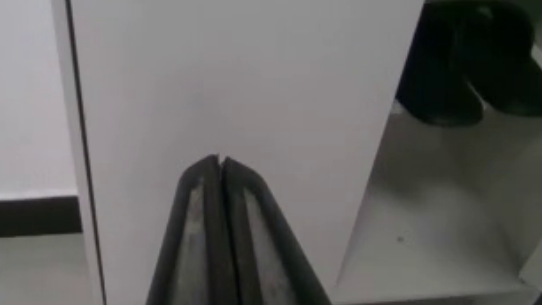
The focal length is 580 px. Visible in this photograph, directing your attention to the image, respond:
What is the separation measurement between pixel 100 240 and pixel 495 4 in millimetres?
512

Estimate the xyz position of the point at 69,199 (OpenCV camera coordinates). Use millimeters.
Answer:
(-301, 69, 828)

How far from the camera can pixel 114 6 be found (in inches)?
14.63

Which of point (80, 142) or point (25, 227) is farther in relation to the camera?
point (25, 227)

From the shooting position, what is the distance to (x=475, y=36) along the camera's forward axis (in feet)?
2.26

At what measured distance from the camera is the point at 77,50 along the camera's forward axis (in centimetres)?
38.1

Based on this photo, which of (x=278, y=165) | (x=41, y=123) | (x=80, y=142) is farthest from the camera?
(x=41, y=123)

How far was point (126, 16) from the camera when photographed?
1.246ft

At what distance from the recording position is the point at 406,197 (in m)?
0.83

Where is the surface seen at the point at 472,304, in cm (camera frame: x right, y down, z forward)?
(28.1, 21.7, 86.0)

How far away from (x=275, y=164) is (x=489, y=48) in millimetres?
312

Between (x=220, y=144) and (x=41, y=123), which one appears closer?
(x=220, y=144)

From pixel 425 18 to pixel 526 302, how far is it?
36.9 cm

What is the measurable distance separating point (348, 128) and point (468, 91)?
181mm

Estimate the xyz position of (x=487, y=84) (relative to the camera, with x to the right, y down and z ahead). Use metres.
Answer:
(0.216, -0.067, 0.638)

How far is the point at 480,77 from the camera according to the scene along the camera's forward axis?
0.65m

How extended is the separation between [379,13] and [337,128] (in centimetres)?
10.0

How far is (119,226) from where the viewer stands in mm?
493

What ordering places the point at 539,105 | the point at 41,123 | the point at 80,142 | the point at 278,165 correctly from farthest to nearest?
the point at 41,123 > the point at 539,105 > the point at 278,165 > the point at 80,142

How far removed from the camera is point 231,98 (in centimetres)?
44.7

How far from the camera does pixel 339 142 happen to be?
50.7 centimetres

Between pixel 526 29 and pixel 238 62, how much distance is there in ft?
1.32
